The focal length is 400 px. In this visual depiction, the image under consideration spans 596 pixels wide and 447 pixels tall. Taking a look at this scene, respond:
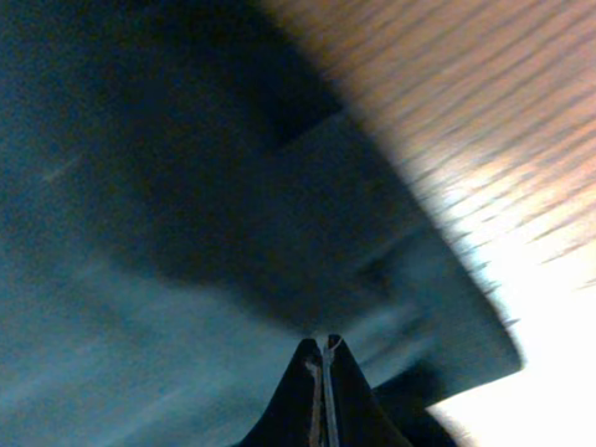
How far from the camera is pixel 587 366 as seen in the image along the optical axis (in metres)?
0.125

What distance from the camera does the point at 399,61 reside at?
9.4 cm

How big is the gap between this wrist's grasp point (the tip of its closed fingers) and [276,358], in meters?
0.042

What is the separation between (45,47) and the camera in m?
0.102

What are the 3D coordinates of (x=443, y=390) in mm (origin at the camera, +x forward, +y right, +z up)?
(134, 50, -57)

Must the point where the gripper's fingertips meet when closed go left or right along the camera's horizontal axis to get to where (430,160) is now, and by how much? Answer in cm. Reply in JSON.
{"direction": "right", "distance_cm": 3.0}

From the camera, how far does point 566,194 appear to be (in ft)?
0.338

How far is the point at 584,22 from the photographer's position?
8.7cm

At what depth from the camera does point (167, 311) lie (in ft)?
0.429

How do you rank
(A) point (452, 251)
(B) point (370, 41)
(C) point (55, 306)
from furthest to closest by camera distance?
1. (C) point (55, 306)
2. (A) point (452, 251)
3. (B) point (370, 41)

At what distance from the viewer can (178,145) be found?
4.29 inches

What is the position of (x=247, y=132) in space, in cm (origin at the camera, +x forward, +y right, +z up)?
(10.5, -1.3, 2.4)

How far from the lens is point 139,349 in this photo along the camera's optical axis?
0.456 ft

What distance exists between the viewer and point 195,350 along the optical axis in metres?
0.137

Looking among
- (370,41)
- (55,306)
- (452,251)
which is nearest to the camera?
(370,41)

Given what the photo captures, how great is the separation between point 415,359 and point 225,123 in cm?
9.4

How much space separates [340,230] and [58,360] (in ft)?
0.361

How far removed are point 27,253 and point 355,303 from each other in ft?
0.334

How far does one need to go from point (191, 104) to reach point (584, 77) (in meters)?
0.096

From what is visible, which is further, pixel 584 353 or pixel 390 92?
pixel 584 353

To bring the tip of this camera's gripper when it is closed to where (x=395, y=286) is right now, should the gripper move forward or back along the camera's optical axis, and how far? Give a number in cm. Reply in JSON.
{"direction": "forward", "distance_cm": 2.5}

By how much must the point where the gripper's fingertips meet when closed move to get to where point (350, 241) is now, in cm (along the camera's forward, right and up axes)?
(2.0, 1.0, 2.9)

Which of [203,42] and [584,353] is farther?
[584,353]

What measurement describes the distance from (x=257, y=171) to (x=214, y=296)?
0.141ft

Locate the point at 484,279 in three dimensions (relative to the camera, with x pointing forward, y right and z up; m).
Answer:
(0.116, 0.055, -0.017)

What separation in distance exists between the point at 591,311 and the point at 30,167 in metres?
0.169

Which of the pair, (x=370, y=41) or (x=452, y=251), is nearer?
(x=370, y=41)
